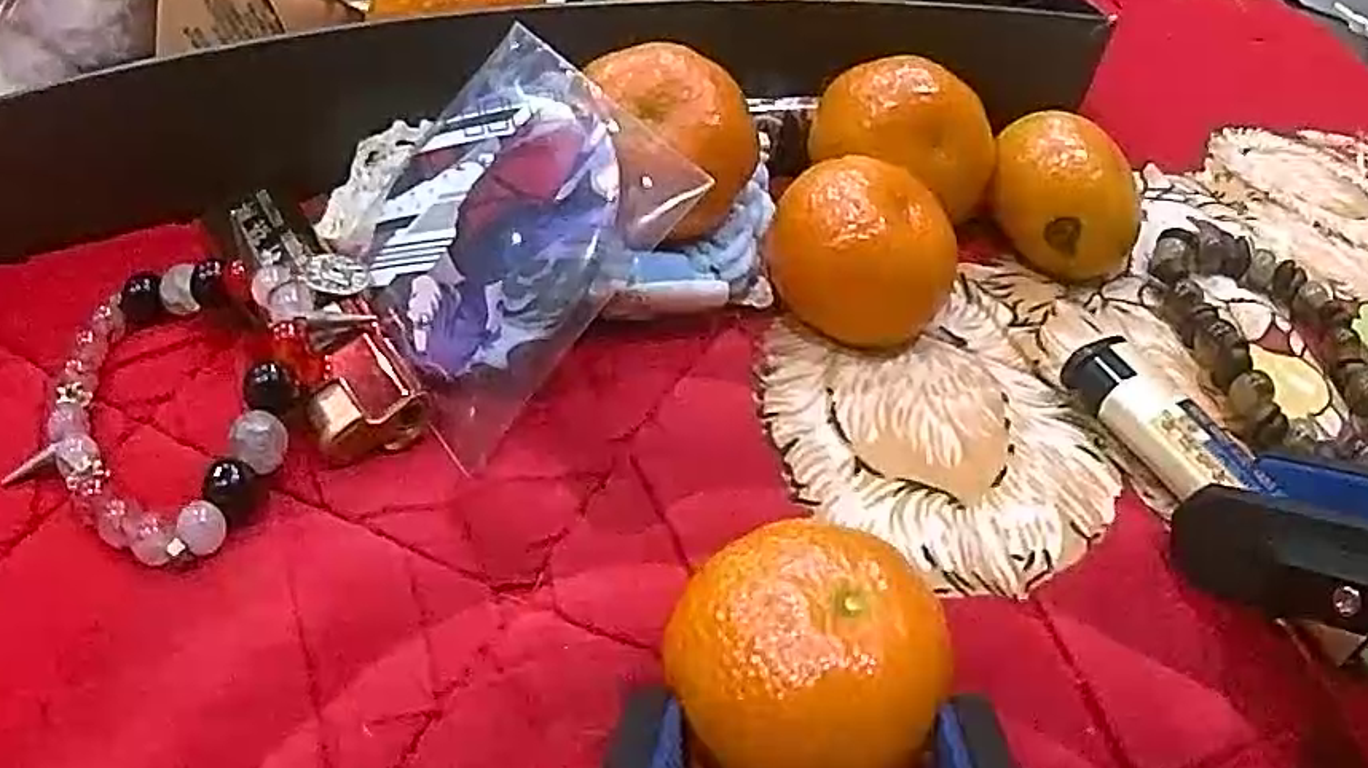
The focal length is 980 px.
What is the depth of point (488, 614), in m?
0.136
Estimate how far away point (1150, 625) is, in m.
0.155
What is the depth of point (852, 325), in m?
0.181
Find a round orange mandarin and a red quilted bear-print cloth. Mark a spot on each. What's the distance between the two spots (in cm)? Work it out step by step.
Round orange mandarin: at (807, 662), depth: about 11.4 cm
Red quilted bear-print cloth: at (5, 649), depth: about 10.9 cm
Difference in the image plane: about 12.1 cm
Depth difference = 11.4 - 10.9 = 0.5 cm
Total distance = sqrt(difference in the image plane^2 + depth difference^2) = sqrt(12.1^2 + 0.5^2) = 12.1 cm
